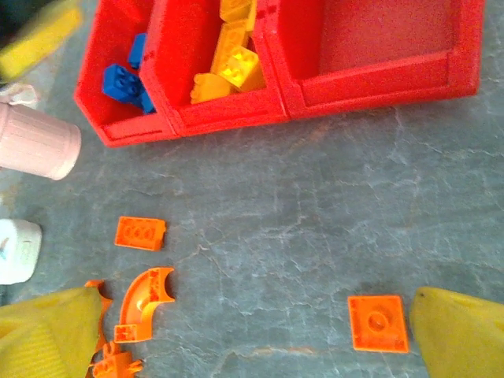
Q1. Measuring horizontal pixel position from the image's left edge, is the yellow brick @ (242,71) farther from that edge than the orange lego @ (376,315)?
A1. No.

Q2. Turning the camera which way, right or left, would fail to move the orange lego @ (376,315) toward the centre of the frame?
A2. Left.

